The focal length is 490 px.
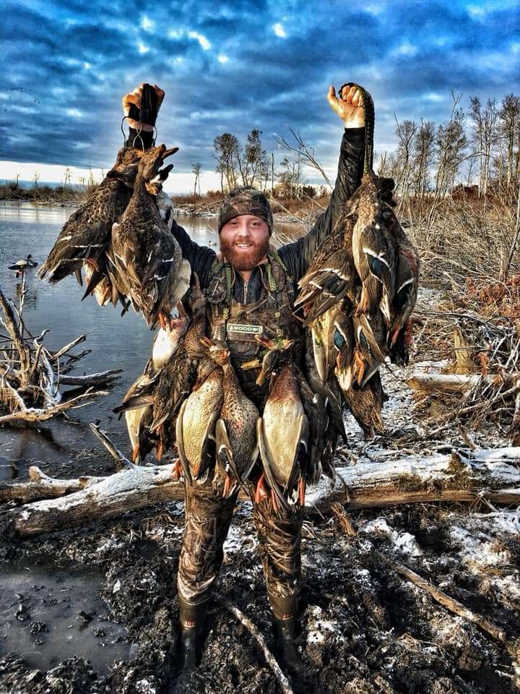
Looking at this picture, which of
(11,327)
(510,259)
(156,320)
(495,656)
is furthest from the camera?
(510,259)

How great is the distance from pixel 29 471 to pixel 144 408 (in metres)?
2.60

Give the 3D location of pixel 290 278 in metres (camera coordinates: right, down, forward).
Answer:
(0.19, -0.42, 3.00)

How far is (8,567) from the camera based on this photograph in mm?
3664

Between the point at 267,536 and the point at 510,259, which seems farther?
the point at 510,259

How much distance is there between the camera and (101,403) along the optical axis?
7.31 meters

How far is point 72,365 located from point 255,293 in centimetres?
652

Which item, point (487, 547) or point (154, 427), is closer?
point (154, 427)

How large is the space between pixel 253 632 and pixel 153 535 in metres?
1.38

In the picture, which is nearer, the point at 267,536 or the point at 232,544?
the point at 267,536

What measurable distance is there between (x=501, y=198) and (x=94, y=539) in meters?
9.22

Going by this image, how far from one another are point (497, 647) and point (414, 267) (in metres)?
2.44

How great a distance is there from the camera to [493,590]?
11.6 feet

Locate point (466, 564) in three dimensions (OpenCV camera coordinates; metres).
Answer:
(1.61, 1.69, 3.82)

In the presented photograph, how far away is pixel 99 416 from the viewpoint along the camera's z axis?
6.88 m

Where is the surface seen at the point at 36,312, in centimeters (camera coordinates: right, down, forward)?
(-533, -82, 1172)

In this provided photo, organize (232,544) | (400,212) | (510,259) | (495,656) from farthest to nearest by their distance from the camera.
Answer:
(400,212) > (510,259) > (232,544) > (495,656)

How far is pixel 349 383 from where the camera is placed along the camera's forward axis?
2.67 metres

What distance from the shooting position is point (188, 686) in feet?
9.10

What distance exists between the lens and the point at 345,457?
5.24m

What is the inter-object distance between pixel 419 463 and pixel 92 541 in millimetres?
2928

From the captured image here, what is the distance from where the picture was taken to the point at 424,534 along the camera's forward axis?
166 inches

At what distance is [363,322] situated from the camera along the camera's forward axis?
2451 mm
